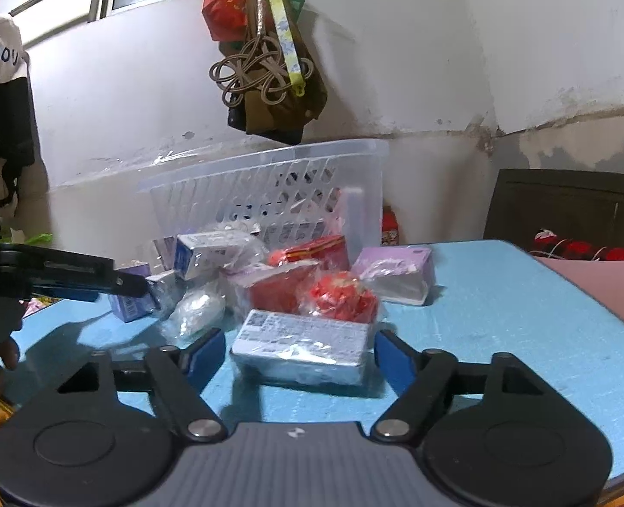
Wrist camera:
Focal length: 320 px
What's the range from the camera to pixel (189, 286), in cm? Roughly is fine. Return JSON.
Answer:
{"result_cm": 23}
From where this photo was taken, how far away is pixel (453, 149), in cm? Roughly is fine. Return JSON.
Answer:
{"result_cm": 110}
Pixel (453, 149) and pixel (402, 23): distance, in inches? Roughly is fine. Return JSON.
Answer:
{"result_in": 22}
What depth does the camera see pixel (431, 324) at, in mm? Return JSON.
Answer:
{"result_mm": 194}
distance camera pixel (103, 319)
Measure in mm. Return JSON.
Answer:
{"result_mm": 265}
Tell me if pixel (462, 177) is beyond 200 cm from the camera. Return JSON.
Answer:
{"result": false}
